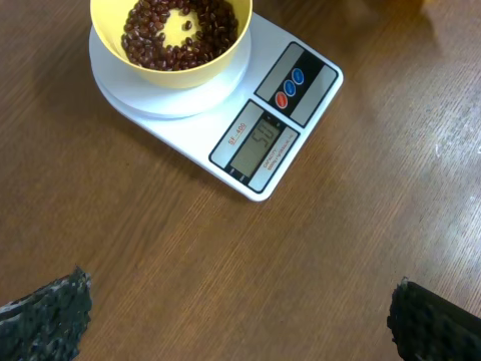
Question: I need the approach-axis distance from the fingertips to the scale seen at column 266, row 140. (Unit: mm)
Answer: about 205 millimeters

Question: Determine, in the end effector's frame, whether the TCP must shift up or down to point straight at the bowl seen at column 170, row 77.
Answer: up

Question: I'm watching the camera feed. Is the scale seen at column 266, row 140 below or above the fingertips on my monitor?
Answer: above

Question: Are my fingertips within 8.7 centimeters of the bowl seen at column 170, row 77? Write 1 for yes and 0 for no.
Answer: 0

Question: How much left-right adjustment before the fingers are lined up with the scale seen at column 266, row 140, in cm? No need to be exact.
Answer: right 2 centimeters

